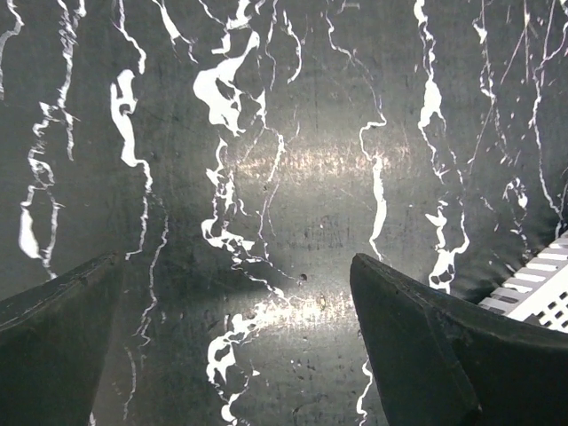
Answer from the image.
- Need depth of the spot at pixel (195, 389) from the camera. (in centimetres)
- 21.3 centimetres
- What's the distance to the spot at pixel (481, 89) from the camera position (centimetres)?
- 24.5 centimetres
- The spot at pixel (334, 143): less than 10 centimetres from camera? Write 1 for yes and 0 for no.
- 0
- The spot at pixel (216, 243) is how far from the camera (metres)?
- 0.214 metres
